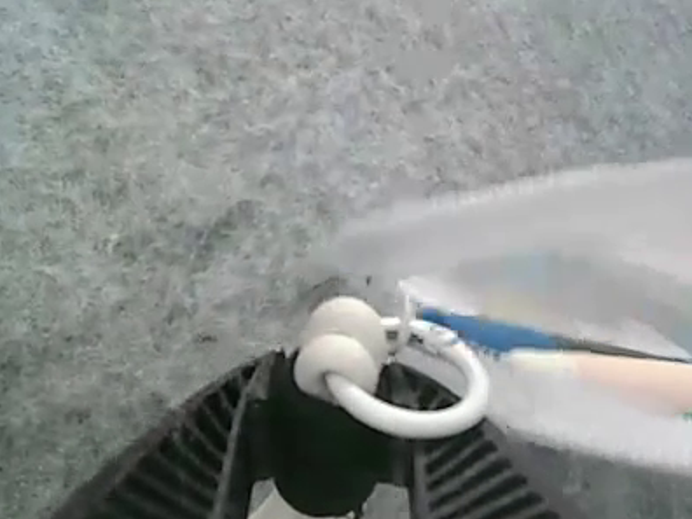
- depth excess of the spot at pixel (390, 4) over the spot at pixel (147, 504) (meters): 0.277
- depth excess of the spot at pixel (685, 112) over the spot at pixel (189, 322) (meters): 0.159
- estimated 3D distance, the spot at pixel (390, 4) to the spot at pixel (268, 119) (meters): 0.103
